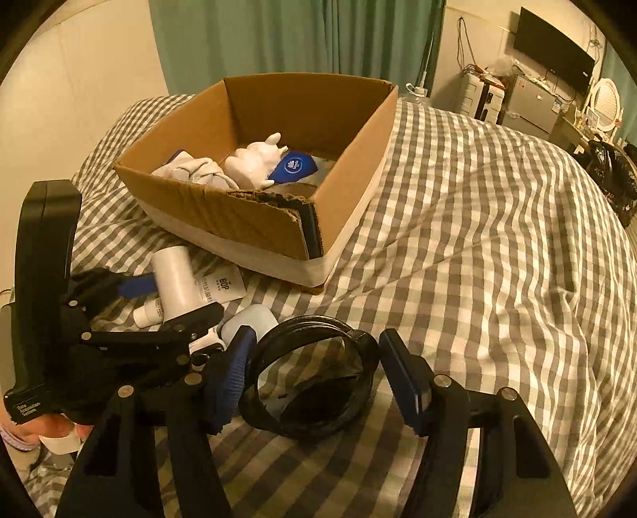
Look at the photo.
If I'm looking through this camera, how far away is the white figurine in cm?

Approx. 23.3 cm

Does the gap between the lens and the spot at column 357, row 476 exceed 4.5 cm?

Yes

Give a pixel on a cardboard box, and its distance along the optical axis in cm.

column 247, row 223, 13.5 cm

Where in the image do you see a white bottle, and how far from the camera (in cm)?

column 175, row 275, 16.6 cm

